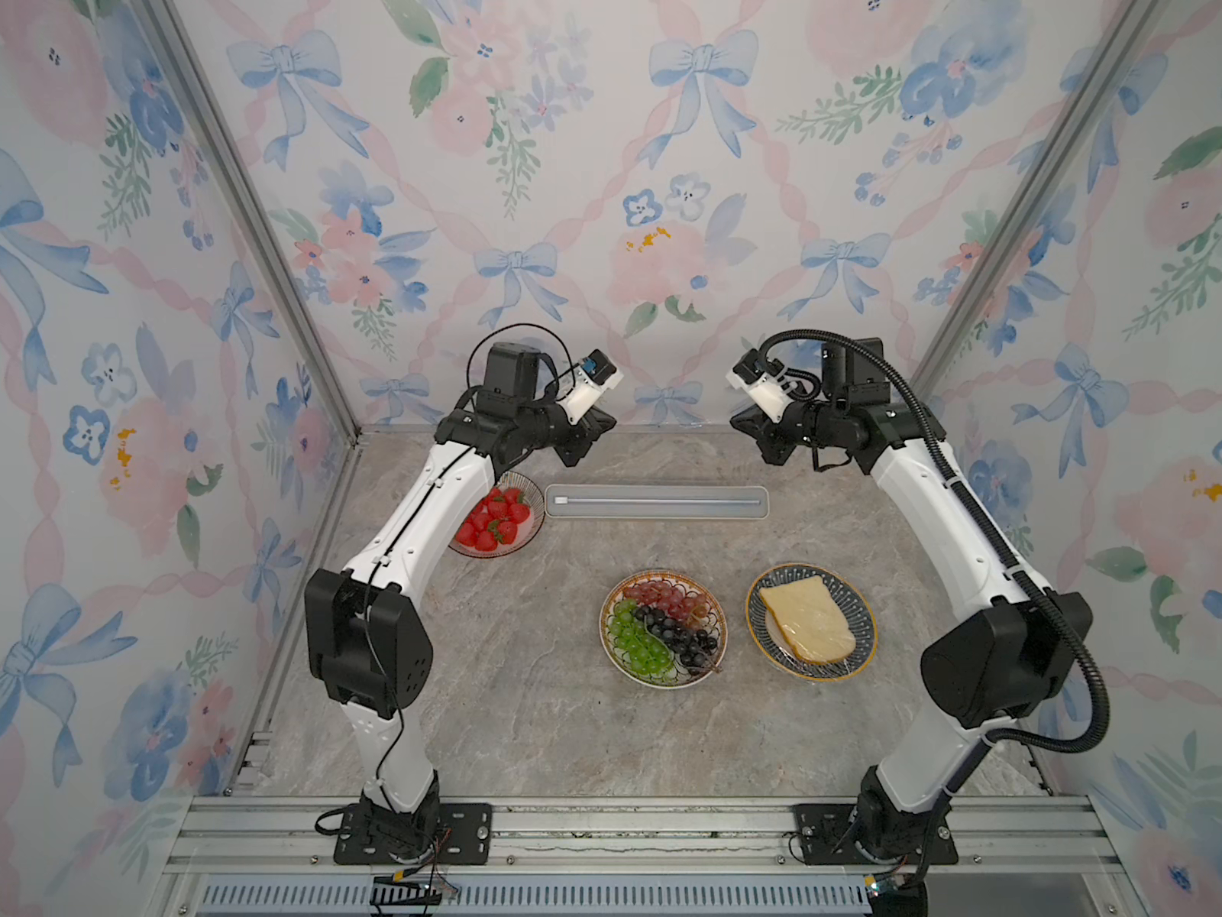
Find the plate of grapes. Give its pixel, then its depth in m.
(658, 630), 0.896 m
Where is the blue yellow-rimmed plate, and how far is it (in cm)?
(808, 618), 91.7 cm
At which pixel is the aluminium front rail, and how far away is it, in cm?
(657, 860), 74.8 cm
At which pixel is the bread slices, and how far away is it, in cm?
(817, 628), 90.3 cm
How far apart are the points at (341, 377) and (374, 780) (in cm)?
81.8
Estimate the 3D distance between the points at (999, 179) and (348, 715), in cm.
114.2
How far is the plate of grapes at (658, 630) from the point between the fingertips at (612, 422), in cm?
33.4
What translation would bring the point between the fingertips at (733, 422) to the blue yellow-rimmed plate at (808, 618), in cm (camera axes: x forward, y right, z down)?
8.4, 14.1, 30.6
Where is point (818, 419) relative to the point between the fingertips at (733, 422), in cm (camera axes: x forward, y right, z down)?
-14.5, 6.6, 1.3
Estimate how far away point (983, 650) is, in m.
0.46
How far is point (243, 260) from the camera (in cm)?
90.3
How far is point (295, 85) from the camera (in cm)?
78.0
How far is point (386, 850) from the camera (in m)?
0.70
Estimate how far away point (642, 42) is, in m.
0.75
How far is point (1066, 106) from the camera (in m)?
0.79
